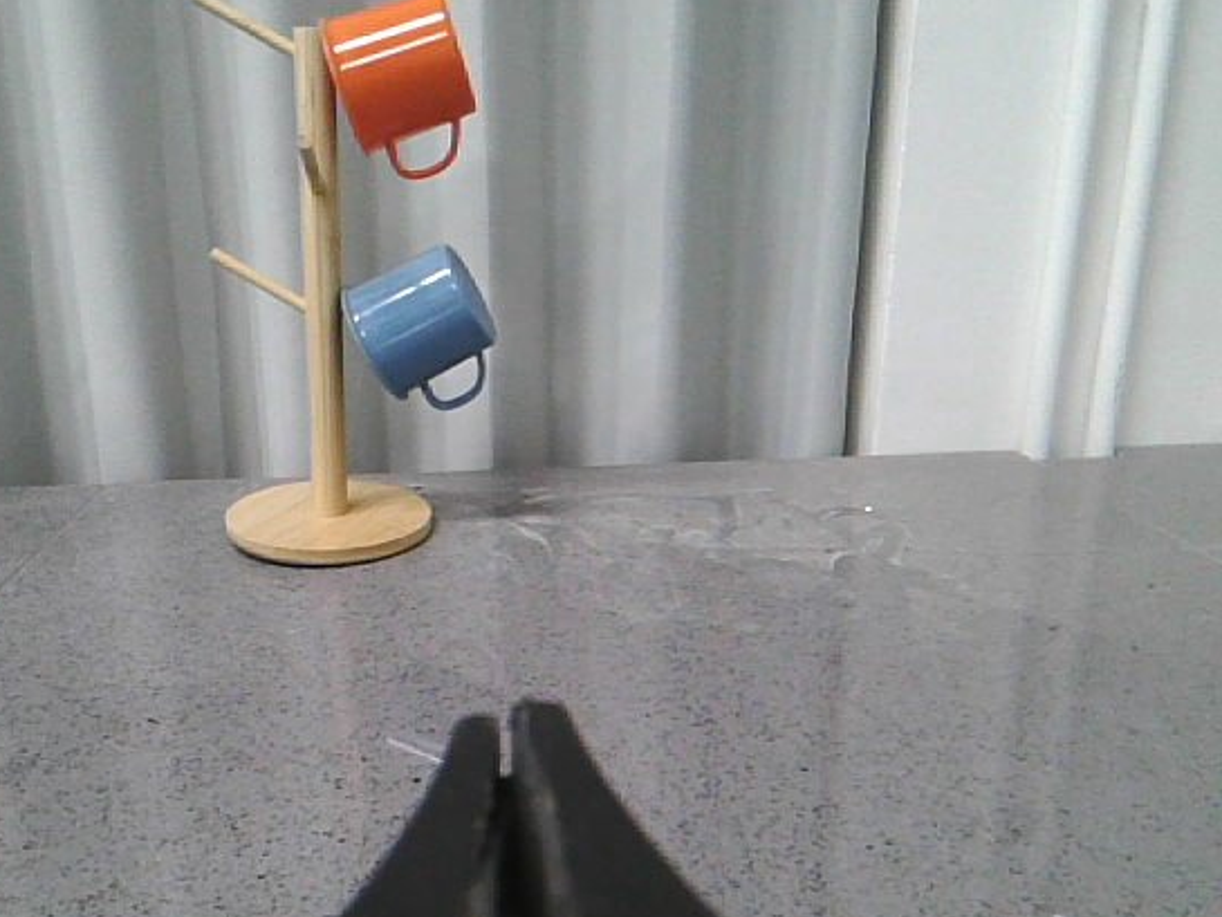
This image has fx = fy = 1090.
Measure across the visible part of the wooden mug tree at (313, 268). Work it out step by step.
Real span ~ 27.4 cm
Opposite edges: (298, 28), (332, 563)
Apparent span = sqrt((332 - 298)**2 + (563 - 28)**2) = 536 px
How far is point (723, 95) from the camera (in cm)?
74.6
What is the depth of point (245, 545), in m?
0.625
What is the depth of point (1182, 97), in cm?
73.3
